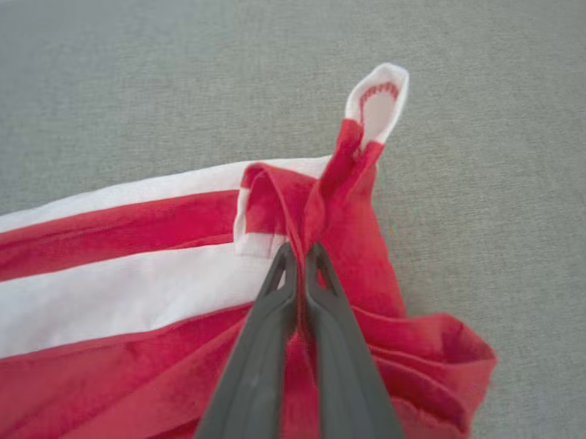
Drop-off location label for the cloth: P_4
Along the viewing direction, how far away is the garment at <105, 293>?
14.9 centimeters

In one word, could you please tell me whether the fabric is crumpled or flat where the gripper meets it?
Crumpled

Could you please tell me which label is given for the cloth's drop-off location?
P_4

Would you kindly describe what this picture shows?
A dark gripper reaches in from the bottom edge and pinches a piece of red and white striped fabric lying on a plain grey surface.

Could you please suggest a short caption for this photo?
Gripper holding striped red-and-white fabric

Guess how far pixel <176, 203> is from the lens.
15.8 centimeters

